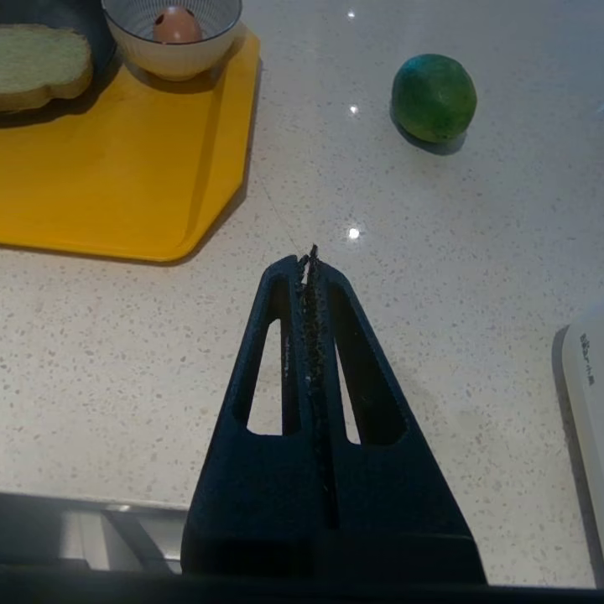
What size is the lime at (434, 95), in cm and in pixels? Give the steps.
Real size ≈ 6.9 cm
Opposite edges: (434, 54), (434, 142)
Size in the image = 142 - 54 = 88 px
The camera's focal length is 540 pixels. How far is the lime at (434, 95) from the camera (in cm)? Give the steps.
Distance = focal length · real size / size in the image = 540 · 6.9 / 88 = 42.3 cm
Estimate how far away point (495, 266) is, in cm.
41.9
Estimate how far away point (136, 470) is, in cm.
33.2
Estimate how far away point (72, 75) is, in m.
0.44
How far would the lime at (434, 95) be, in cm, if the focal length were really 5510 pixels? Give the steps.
Distance = focal length · real size / size in the image = 5510 · 6.9 / 88 = 432.0 cm
